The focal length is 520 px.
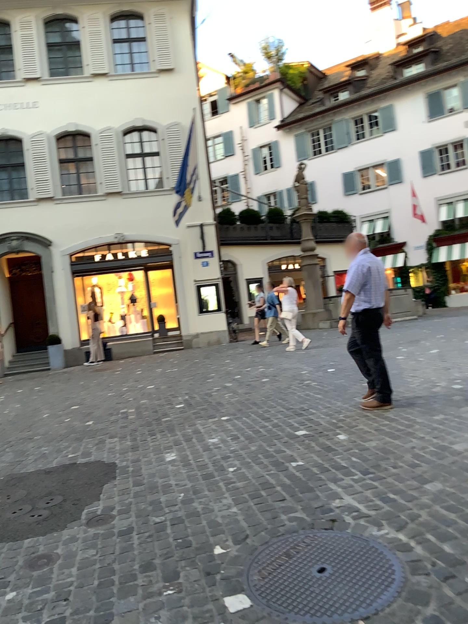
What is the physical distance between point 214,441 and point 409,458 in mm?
1635

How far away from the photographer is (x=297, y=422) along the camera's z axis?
4.70 meters

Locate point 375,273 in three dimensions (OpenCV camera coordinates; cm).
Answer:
(129, -29, 467)

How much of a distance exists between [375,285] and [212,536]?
109 inches

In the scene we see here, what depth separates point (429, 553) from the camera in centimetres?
237

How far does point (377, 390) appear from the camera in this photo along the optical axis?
4.69 meters

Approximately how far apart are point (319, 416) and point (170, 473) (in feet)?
5.29

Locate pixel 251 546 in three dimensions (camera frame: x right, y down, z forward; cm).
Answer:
(9, 121, 260)

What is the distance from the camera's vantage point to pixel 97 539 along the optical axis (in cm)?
288

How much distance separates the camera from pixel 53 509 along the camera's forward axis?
3.36 meters

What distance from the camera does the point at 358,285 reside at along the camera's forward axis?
466 cm

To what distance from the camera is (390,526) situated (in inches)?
104

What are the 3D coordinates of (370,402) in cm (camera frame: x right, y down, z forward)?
(126, 89, 473)

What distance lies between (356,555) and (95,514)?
1.62 m

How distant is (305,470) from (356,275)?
1907mm

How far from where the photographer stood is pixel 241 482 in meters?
3.42

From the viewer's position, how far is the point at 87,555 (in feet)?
8.87
